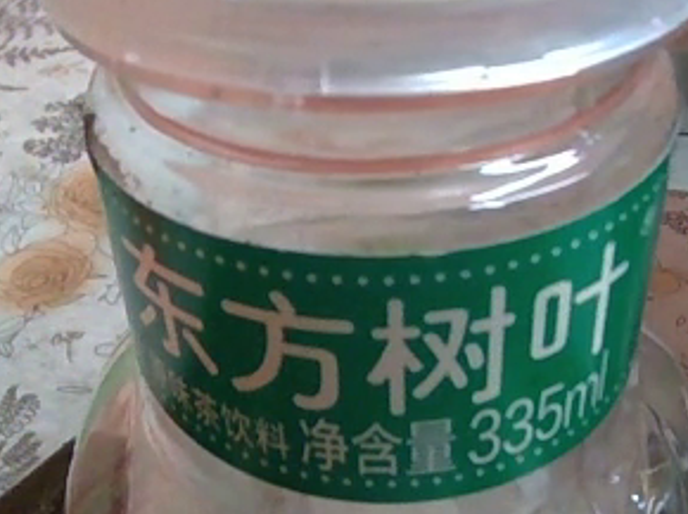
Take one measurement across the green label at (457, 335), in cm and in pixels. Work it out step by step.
True span ~ 4.0 cm
Edges: (135, 338), (635, 334)
Apparent span = sqrt((635 - 135)**2 + (338 - 334)**2) = 500 px
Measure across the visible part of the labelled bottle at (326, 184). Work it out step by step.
True span ~ 4.1 cm
Edges: (103, 184), (663, 184)
Apparent span = 663 - 103 = 560 px
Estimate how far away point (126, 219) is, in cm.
6.7
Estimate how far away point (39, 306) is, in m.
0.243
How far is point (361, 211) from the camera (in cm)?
6.1
